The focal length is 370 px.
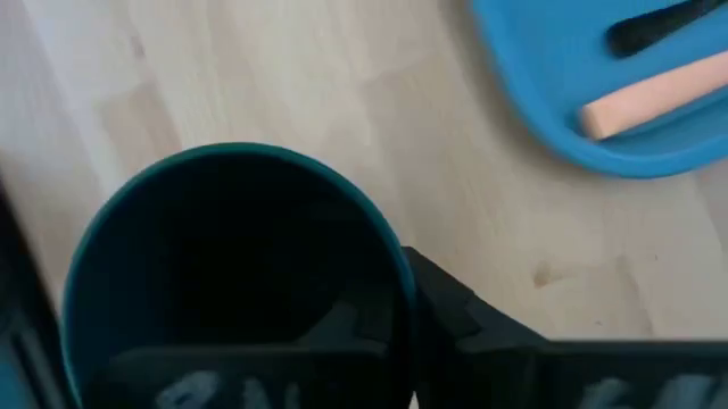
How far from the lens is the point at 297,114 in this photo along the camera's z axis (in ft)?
0.598

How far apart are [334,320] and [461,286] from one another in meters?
0.031

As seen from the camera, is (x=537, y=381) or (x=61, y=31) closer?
(x=537, y=381)

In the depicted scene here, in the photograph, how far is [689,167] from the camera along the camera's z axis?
15.8 cm

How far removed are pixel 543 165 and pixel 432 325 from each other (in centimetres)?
14.0

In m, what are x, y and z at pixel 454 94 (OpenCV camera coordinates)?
(0.045, -0.055, 0.183)

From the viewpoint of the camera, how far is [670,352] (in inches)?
1.35

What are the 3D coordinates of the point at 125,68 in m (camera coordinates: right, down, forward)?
(-0.120, -0.069, 0.183)

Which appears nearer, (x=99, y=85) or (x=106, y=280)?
(x=106, y=280)

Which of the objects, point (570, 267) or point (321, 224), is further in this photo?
point (570, 267)

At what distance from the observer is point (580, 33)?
7.00 inches

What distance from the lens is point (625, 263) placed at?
18.3cm

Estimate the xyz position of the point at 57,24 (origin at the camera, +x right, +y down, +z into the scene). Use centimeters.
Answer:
(-15.4, -9.1, 18.4)

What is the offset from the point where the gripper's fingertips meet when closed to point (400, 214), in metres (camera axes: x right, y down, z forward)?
(0.008, -0.014, 0.073)

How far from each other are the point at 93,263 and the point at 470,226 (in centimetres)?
15.1

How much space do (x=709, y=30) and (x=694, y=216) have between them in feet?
0.300

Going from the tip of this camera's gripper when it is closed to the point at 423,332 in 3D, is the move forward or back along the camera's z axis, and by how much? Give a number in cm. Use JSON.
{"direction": "back", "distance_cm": 3.0}

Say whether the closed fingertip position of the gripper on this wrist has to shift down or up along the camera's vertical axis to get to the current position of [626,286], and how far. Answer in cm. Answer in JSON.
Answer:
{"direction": "down", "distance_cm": 2.2}

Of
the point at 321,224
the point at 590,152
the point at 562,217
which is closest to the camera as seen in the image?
the point at 321,224

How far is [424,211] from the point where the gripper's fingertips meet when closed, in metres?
0.077

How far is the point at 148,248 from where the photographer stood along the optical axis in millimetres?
109

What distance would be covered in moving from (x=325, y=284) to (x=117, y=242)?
0.222ft

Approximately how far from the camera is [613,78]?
0.178 meters

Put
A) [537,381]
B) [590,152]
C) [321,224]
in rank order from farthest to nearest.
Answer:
1. [590,152]
2. [321,224]
3. [537,381]

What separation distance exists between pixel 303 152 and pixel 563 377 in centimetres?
16.1

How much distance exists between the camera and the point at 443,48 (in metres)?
0.183

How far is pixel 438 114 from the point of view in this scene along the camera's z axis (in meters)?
0.182
